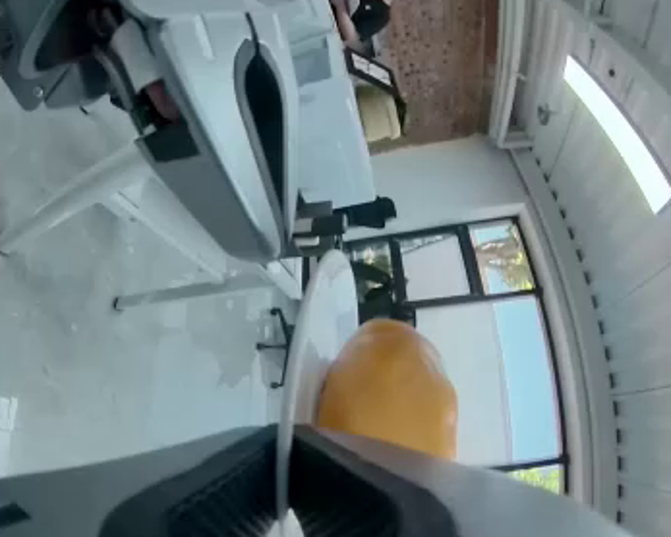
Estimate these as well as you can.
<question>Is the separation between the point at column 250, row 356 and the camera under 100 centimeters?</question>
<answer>No.</answer>
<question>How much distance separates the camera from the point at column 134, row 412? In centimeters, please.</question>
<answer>The camera is 104.4 centimeters from the point at column 134, row 412.</answer>
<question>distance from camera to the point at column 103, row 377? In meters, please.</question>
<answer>0.927 meters or so.</answer>
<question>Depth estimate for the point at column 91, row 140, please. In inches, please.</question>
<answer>The point at column 91, row 140 sits about 35.6 inches away.</answer>
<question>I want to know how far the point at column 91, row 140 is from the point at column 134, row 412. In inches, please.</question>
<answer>Estimated: 48.0 inches.</answer>
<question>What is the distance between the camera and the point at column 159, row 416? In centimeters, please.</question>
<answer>It's about 117.6 centimeters away.</answer>
